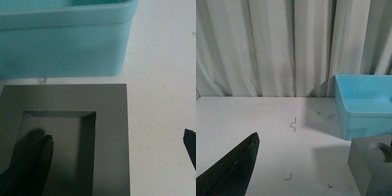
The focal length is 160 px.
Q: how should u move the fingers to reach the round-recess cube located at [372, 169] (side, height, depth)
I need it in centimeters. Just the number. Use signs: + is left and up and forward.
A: [-10.6, -17.6, +10.6]
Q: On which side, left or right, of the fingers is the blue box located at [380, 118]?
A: right
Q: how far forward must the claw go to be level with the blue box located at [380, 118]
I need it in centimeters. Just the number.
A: 24.7
